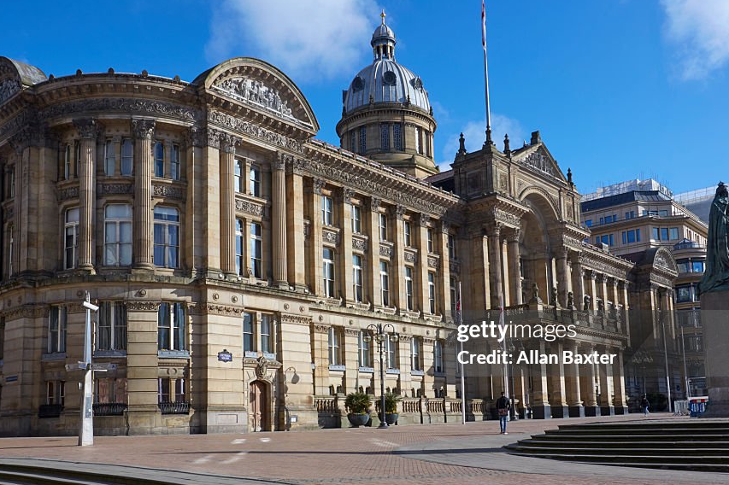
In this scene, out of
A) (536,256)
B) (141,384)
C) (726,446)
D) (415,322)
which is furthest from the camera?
(536,256)

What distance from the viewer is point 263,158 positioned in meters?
49.8

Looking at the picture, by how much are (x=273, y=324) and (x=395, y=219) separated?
1802 centimetres

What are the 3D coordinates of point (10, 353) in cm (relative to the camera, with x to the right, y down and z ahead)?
(-1882, 593, 4325)

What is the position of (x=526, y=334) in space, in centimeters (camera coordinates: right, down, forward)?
(1314, 747, 6644)

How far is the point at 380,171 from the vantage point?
60.9 m

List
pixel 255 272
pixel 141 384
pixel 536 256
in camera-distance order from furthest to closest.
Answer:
pixel 536 256 → pixel 255 272 → pixel 141 384

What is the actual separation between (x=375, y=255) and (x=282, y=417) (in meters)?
17.4

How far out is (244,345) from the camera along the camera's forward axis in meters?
45.8

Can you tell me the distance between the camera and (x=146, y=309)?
137 ft

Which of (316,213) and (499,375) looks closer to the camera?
(316,213)

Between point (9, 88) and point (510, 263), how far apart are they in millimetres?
42164

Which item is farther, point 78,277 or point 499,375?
point 499,375

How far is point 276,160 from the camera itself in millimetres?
49892

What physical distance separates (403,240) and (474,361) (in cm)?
1162

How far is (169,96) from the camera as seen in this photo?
1752 inches

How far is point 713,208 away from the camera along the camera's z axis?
101 ft

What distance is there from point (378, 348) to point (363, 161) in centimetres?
1370

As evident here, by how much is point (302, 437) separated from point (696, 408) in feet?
89.1

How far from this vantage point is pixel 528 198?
2980 inches

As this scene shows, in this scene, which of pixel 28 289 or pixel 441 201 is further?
pixel 441 201

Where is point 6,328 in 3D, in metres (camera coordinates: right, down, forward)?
(-19.52, 4.68, 44.32)

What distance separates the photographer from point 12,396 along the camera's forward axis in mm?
42685
